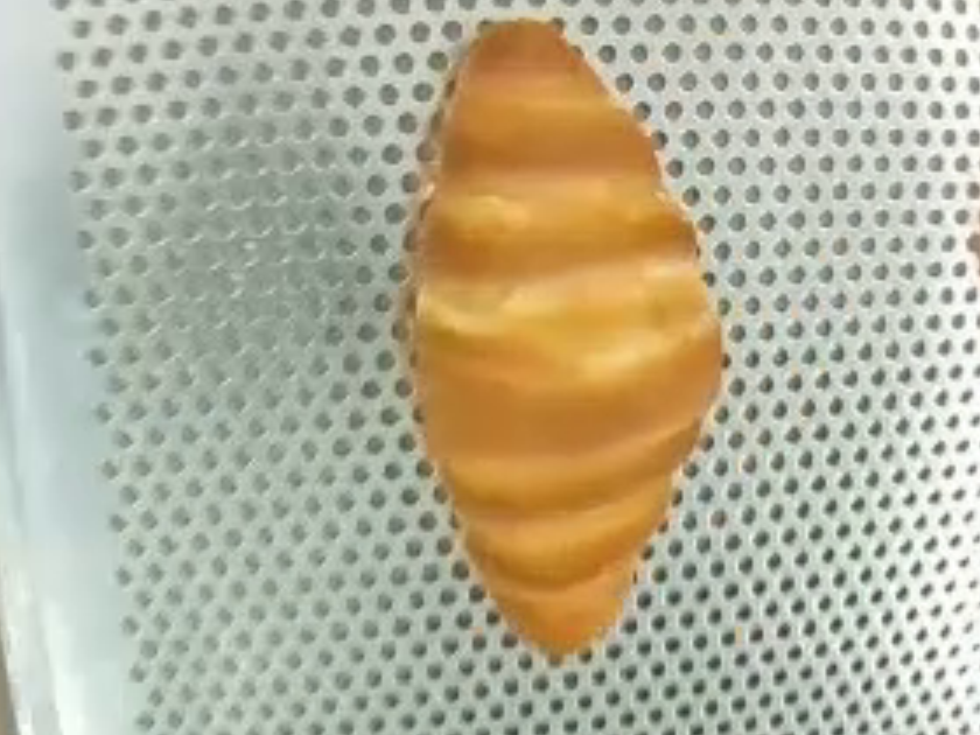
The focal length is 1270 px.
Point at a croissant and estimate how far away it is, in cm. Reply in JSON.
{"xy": [565, 316], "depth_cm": 25.8}
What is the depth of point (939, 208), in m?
0.30
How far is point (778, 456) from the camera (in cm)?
32.1
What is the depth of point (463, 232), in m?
0.26
